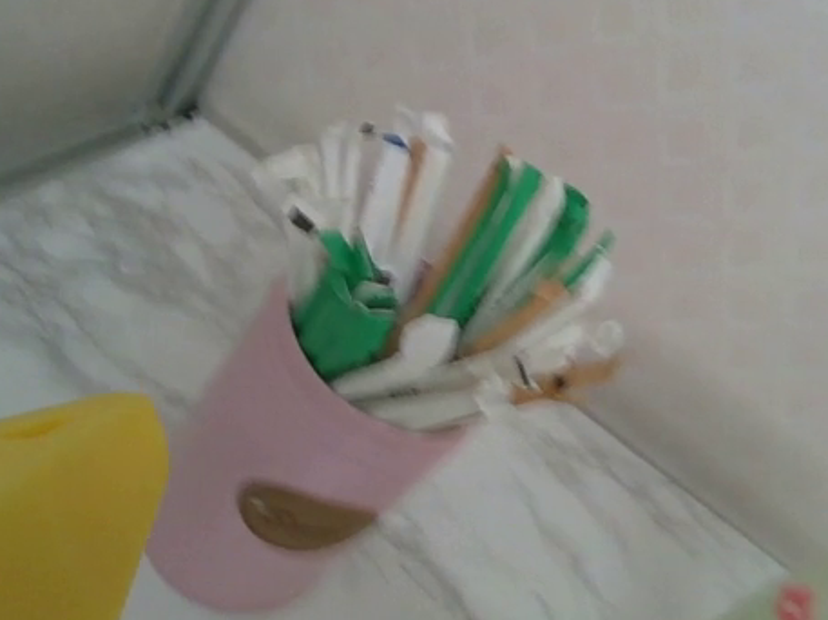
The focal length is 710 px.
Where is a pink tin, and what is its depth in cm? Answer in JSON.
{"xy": [285, 472], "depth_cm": 27.2}
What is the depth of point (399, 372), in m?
0.229
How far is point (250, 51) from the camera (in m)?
0.582
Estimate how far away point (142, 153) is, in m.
0.504
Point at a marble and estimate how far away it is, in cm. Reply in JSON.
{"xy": [120, 274], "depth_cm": 42.1}
